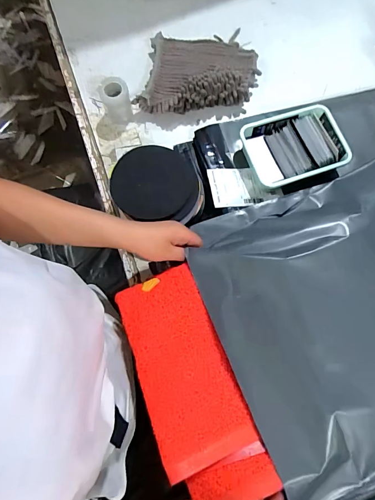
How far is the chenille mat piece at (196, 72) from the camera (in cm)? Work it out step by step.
Endpoints: (148, 77), (260, 73)
True size ≈ 22.3 cm
Size in pixels = √((260 - 148)² + (77 - 73)²) = 112 px
Focal length ≈ 320 px
Distance from the camera = focal length × true size / size in pixels = 320 × 22.3 / 112 = 63.7 cm
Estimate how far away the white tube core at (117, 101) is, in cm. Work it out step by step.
Endpoints: (110, 76), (121, 124)
True size ≈ 9.1 cm
Size in pixels = √((121 - 110)² + (124 - 76)²) = 49 px
Distance from the camera = focal length × true size / size in pixels = 320 × 9.1 / 49 = 59.4 cm
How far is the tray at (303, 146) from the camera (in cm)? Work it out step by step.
Endpoints: (247, 162), (341, 131)
True size ≈ 17.6 cm
Size in pixels = √((341 - 247)² + (162 - 131)²) = 99 px
Distance from the camera = focal length × true size / size in pixels = 320 × 17.6 / 99 = 56.9 cm
